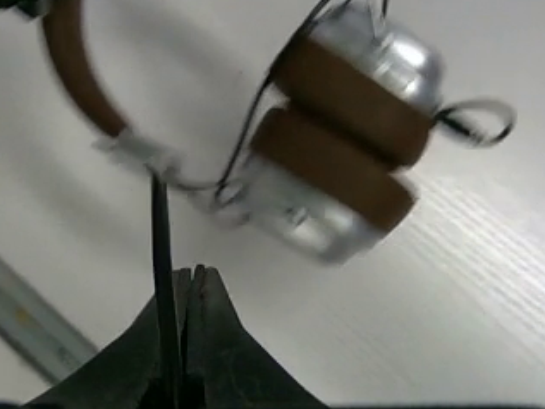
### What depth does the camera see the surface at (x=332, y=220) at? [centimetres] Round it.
It's 25 cm away.

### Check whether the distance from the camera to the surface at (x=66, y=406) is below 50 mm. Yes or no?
No.

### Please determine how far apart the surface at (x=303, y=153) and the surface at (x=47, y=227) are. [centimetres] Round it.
~23 cm

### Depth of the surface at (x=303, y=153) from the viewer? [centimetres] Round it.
The surface at (x=303, y=153) sits about 25 cm away.

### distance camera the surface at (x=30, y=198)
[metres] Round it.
Depth: 0.42 m.

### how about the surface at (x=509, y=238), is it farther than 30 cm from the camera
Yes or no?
Yes.

